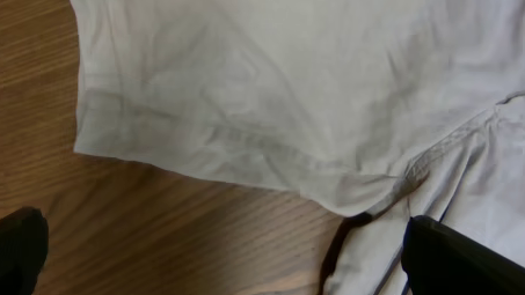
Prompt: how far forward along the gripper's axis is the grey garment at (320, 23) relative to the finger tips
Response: Looks like 8.5 inches.

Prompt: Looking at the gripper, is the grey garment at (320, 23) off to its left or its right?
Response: Confirmed: right.

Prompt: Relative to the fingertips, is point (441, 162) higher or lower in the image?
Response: Point (441, 162) is higher in the image.

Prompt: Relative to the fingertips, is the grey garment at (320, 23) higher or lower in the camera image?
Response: In the camera image, the grey garment at (320, 23) appears higher than the fingertips.

